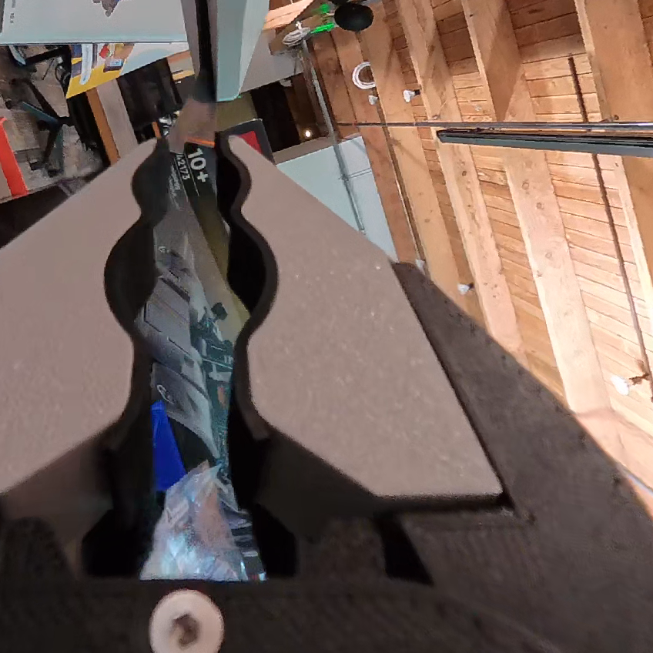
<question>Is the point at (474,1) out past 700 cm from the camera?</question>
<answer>no</answer>
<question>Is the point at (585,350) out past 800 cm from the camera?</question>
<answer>no</answer>
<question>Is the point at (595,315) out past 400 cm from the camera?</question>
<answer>yes</answer>
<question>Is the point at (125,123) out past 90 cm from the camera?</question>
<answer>yes</answer>
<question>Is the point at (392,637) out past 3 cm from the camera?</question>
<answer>yes</answer>
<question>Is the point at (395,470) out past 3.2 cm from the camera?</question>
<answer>yes</answer>
